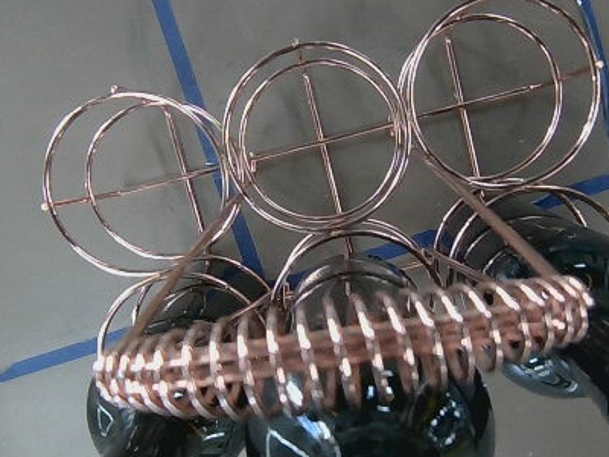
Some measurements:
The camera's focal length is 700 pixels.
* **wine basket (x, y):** 312,128
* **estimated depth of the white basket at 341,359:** Not in this picture
